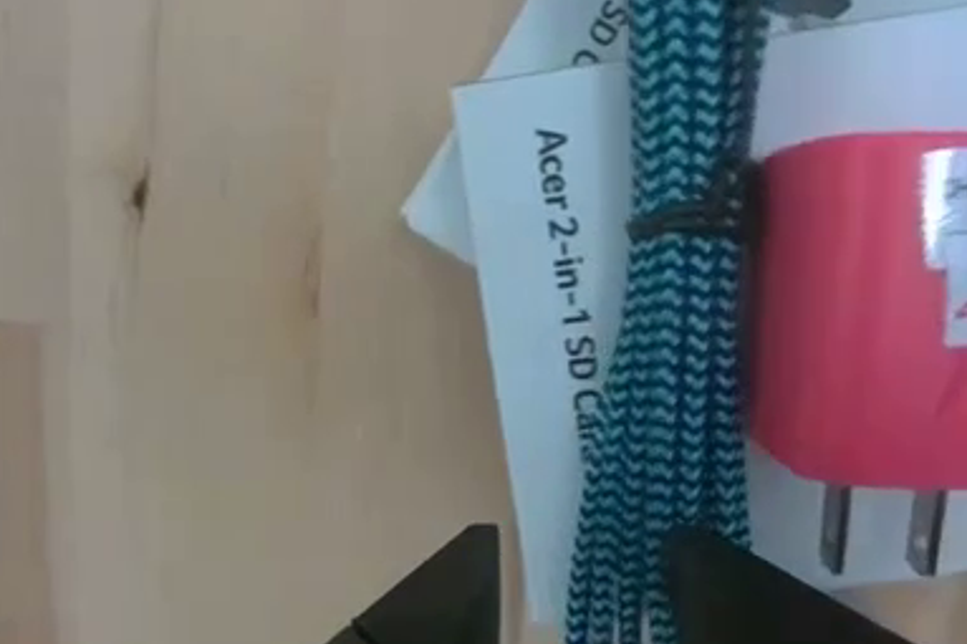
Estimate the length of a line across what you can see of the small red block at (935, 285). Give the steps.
True span ≈ 3.8 cm
Opposite edges: (935, 132), (935, 488)
Apparent span = 488 - 132 = 356 px
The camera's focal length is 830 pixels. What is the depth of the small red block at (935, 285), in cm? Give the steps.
Distance from the camera = focal length × true span / apparent span = 830 × 3.8 / 356 = 8.9 cm
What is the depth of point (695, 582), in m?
0.095
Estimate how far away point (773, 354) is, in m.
0.101
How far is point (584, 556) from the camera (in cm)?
11.9
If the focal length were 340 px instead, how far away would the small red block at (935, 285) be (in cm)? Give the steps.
Distance from the camera = focal length × true span / apparent span = 340 × 3.8 / 356 = 3.6 cm
